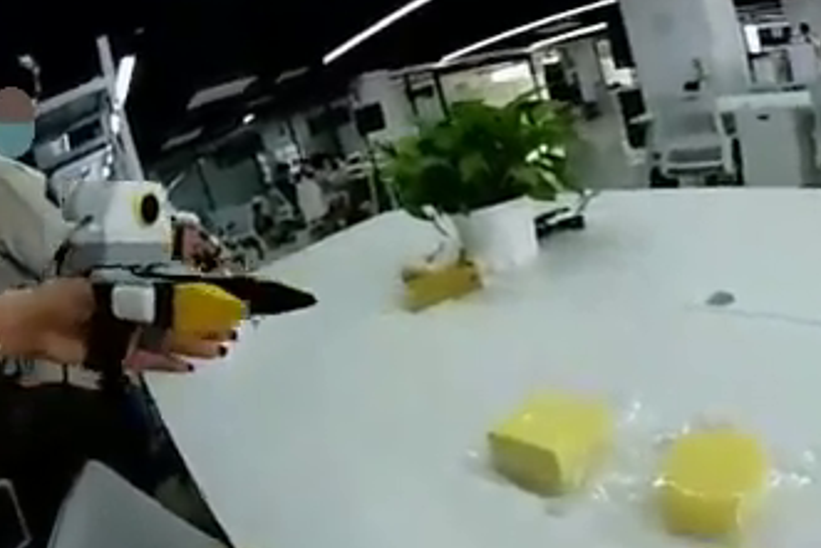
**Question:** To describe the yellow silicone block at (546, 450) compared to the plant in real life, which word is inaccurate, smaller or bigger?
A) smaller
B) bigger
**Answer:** B)

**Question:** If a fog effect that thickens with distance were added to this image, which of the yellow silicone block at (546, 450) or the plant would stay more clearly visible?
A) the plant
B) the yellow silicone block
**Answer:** B)

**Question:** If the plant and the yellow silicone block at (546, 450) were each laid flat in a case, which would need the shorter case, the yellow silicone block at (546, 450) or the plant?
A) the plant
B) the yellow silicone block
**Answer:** B)

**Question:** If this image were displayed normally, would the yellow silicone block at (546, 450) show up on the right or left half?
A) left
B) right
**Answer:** B)

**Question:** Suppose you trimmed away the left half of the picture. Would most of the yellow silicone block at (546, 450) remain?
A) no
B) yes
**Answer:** B)

